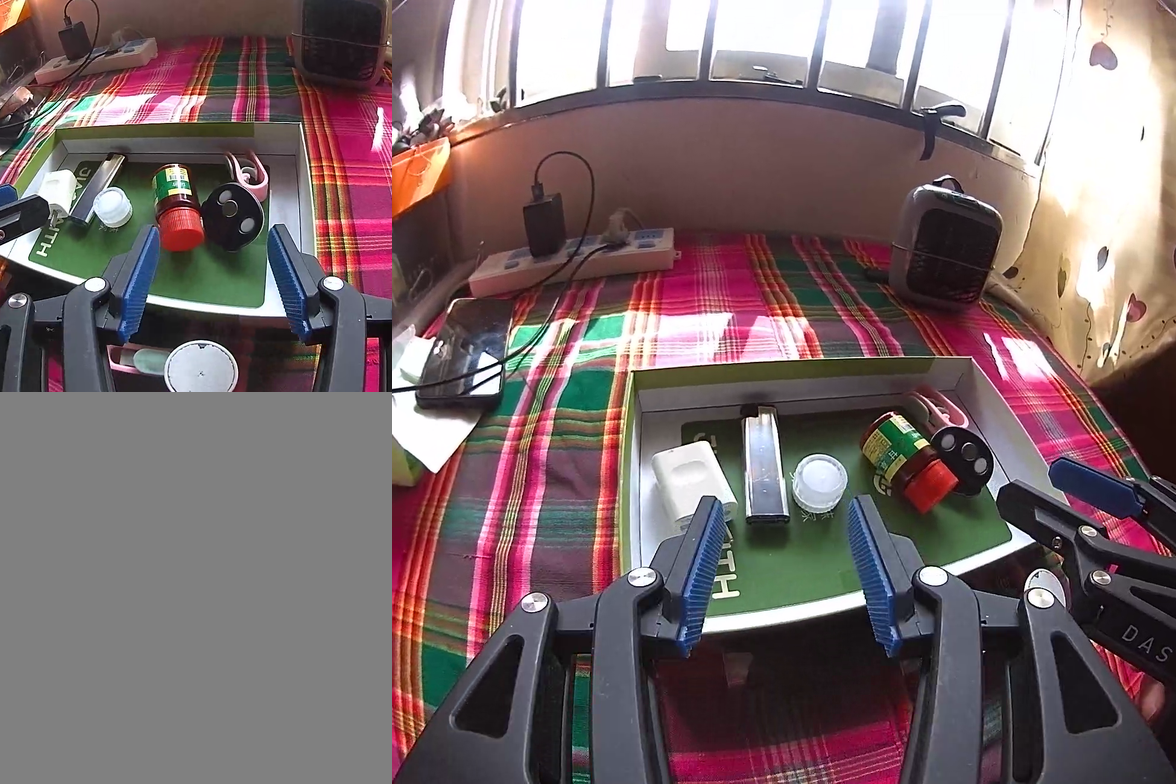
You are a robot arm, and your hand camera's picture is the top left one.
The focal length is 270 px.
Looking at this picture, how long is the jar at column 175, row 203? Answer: about 0.062 m
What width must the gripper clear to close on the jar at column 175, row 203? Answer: about 0.028 m
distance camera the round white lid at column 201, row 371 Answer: about 0.099 m
